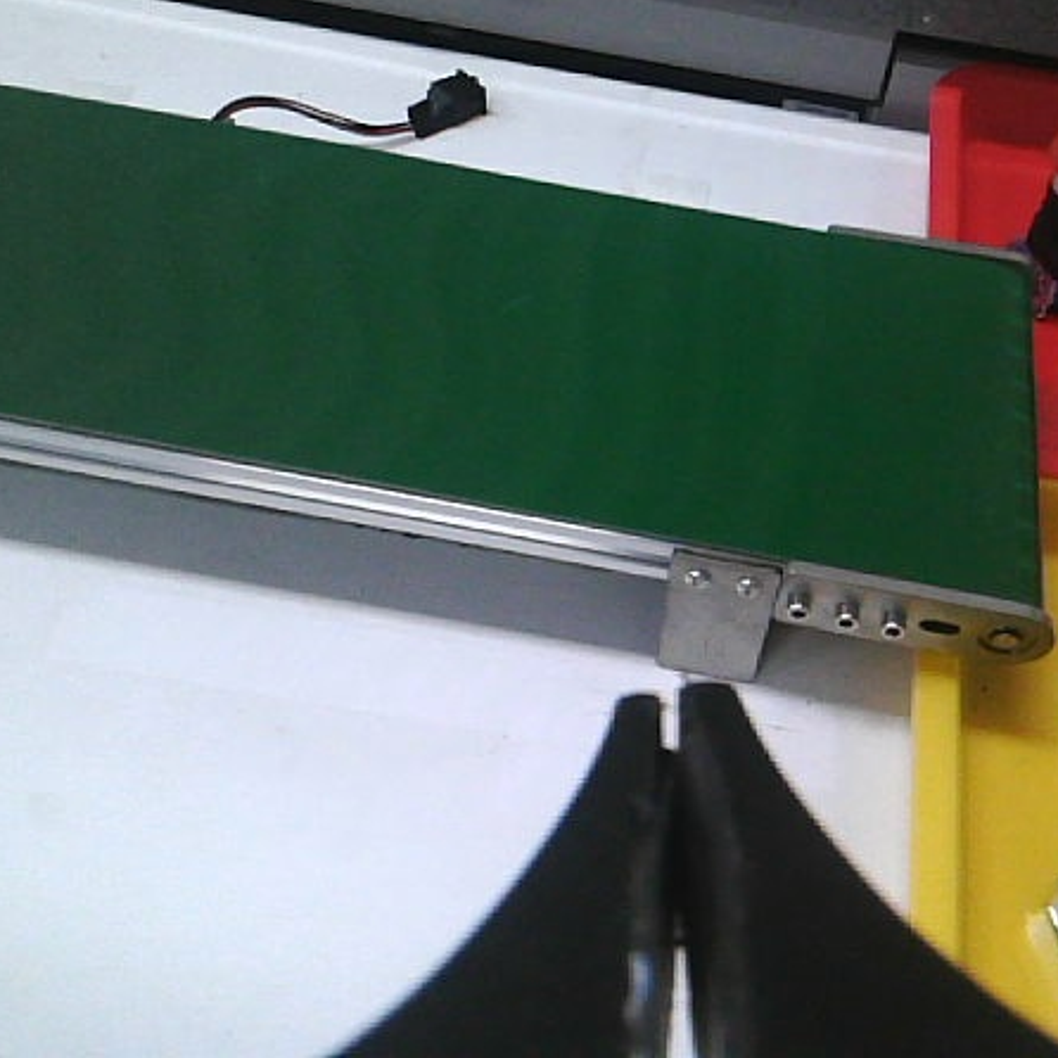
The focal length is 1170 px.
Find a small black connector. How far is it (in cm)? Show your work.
Location: (454, 98)
Edge pixels: (408, 119), (482, 88)
Size in the image = √((482 − 408)² + (119 − 88)²) = 80 px
Real size ≈ 3.9 cm
Distance from the camera = focal length × real size ÷ size in the image = 1170 × 3.9 ÷ 80 = 57.0 cm
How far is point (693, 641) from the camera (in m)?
0.38
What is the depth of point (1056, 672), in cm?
40.7
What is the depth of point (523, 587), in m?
0.41
